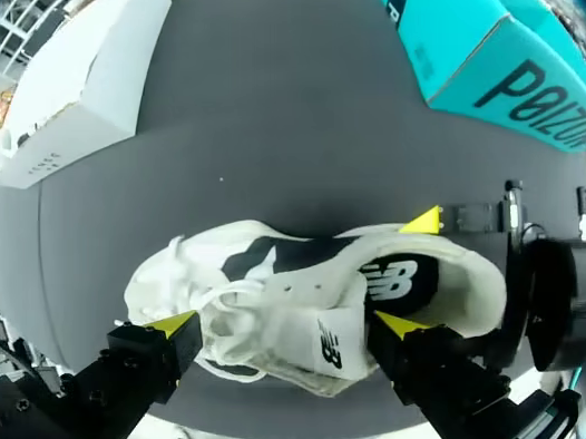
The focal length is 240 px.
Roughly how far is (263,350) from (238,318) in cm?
2.3

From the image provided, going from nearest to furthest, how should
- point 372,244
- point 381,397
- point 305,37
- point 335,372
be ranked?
1. point 335,372
2. point 372,244
3. point 381,397
4. point 305,37

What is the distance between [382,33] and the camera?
8.47 inches

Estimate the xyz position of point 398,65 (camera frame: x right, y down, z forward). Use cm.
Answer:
(12.4, -18.1, 21.2)

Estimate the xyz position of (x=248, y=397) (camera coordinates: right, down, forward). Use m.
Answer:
(-0.047, 0.195, 0.202)

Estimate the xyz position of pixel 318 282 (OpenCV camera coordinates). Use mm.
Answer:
(12, 30, 109)

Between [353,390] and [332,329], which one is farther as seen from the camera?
[353,390]

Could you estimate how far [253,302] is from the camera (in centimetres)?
12.1

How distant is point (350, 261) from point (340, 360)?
0.162 ft

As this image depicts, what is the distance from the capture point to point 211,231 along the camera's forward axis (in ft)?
0.66

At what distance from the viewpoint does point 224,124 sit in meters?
0.22

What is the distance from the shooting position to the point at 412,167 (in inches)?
8.10

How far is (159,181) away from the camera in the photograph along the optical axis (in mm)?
216

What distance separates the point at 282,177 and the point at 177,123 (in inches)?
5.27

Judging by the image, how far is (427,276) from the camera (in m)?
0.16

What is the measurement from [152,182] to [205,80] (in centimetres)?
12.8

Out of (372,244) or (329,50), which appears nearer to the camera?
(372,244)

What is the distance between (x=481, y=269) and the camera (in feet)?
0.33

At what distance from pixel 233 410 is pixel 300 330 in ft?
0.68

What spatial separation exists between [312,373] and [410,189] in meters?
0.18

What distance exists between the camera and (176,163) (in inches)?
8.53

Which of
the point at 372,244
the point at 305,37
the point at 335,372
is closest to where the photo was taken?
the point at 335,372
